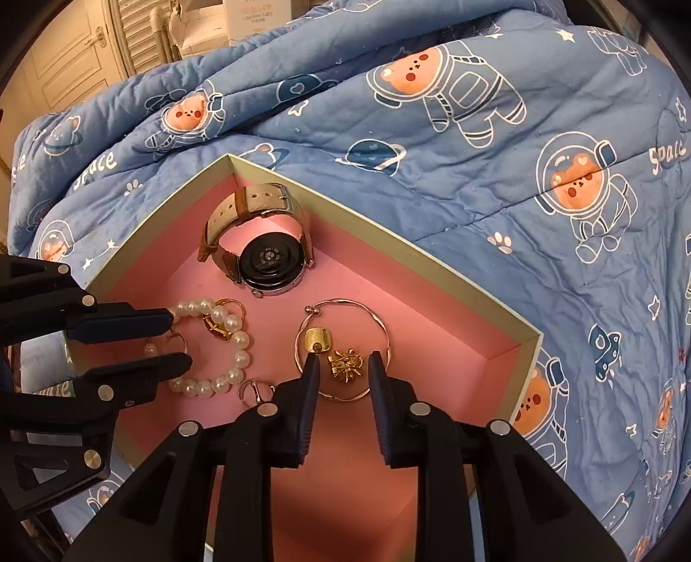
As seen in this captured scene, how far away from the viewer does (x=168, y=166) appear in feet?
0.60

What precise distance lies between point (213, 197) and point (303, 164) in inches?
3.03

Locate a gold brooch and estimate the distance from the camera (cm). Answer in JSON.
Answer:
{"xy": [345, 365], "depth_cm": 12.9}

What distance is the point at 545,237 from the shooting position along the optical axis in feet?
0.51

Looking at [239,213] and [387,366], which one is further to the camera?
[387,366]

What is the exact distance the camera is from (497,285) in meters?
0.15

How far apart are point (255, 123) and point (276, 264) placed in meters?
0.16

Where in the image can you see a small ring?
(258,390)

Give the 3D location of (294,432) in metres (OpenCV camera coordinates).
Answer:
(-0.015, 0.042, 0.070)

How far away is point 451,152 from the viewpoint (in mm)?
164

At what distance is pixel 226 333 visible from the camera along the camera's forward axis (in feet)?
0.43

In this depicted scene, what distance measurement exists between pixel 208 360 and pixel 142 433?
0.220 ft

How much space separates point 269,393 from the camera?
0.12 m

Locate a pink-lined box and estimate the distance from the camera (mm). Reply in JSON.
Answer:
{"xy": [524, 368], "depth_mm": 90}

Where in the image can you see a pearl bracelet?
(237,346)

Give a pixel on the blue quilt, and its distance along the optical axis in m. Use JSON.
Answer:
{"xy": [518, 194], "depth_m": 0.156}

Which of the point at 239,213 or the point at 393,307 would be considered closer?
the point at 239,213

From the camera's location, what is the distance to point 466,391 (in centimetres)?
12.8

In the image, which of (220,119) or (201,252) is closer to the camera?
(201,252)

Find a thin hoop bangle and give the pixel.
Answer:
[345,304]

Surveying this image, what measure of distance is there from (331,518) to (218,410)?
81 millimetres

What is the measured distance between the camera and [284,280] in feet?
0.47

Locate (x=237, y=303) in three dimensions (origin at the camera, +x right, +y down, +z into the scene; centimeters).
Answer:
(-6.2, 0.7, 14.4)
